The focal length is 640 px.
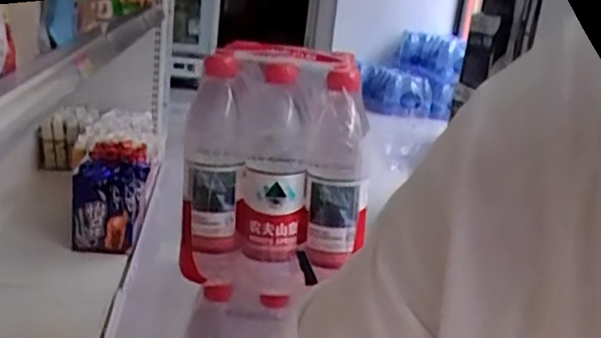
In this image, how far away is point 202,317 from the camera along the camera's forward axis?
64.4cm

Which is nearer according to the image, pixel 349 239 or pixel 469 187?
pixel 469 187

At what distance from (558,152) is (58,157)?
155.7cm

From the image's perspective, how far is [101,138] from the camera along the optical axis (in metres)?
1.503

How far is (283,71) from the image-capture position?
0.589 m

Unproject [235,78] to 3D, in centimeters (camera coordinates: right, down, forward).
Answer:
(-6.1, -8.6, 60.5)

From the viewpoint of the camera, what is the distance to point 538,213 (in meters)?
0.258

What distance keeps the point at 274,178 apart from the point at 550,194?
0.353 meters

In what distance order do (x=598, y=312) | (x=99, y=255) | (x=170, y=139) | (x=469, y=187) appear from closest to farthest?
(x=598, y=312) → (x=469, y=187) → (x=99, y=255) → (x=170, y=139)

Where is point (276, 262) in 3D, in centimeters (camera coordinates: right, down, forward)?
(-2.3, 9.0, 61.0)

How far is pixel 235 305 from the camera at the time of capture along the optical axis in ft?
2.113

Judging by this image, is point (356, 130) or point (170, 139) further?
point (170, 139)

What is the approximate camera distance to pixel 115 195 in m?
1.287

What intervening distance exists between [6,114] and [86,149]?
86.0 centimetres

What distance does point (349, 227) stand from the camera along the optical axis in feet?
1.966

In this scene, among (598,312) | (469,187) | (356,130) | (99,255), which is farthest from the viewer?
(99,255)

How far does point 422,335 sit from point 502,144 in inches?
3.56

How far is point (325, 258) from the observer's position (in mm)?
606

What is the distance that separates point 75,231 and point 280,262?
2.622ft

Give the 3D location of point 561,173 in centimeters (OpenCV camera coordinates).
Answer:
(10.4, 0.2, 25.4)

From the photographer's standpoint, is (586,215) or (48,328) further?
(48,328)

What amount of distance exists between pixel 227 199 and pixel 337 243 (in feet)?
0.368

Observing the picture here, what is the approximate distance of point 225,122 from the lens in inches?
24.29
